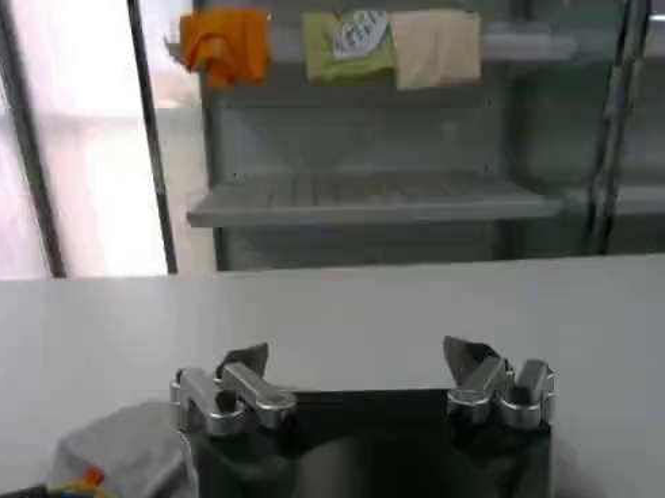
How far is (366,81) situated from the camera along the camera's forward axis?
3.241 feet

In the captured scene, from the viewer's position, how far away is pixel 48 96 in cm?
158.9

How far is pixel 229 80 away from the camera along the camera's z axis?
98.4cm

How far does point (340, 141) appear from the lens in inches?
55.32

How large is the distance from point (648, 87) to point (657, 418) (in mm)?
1480

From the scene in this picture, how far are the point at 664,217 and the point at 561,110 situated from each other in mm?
699

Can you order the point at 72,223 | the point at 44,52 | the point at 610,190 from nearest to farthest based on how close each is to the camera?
the point at 610,190 → the point at 44,52 → the point at 72,223

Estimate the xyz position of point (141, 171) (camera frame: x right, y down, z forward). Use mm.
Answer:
(-691, -281, 1649)

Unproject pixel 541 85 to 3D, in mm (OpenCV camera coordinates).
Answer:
(571, -446, 1211)

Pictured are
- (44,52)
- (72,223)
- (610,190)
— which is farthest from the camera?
(72,223)

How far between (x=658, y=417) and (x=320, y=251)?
1230 millimetres

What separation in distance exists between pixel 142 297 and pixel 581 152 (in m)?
0.984

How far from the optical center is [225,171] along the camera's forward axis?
1.424 metres

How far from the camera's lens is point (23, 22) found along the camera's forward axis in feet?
4.986

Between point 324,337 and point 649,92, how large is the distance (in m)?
1.521

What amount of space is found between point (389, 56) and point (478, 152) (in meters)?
0.579

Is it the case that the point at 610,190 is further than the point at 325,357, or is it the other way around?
the point at 610,190

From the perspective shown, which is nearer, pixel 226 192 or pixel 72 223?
pixel 226 192

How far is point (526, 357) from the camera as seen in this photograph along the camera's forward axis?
0.350 m

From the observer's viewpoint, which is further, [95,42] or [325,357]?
[95,42]

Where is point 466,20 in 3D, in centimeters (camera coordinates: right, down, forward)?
(29.0, -49.2, 96.4)

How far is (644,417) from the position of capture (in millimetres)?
281

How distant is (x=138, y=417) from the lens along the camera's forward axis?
0.289 metres
